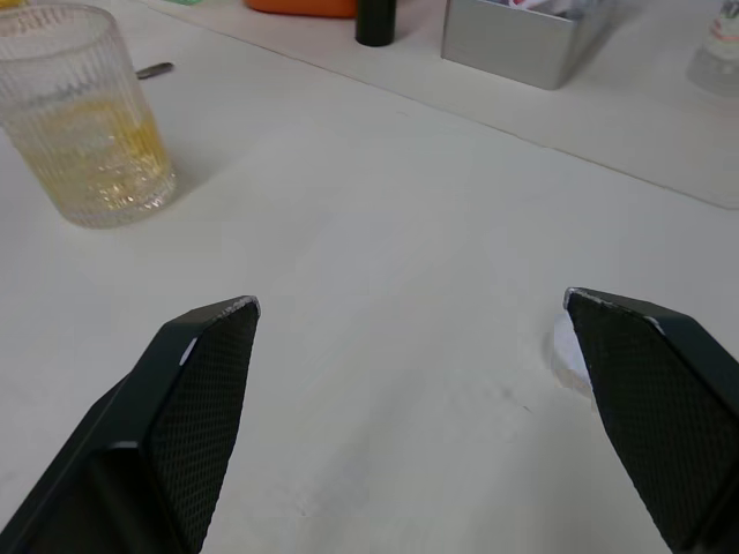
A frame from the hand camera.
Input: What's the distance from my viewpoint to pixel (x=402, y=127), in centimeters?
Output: The depth is 32.8 centimeters.
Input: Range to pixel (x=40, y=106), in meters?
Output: 0.201 meters.
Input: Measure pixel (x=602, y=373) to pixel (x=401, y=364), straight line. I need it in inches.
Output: Somewhere around 4.6 inches.
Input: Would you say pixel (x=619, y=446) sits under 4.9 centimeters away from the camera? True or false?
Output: false
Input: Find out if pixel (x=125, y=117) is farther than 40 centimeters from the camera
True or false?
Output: false
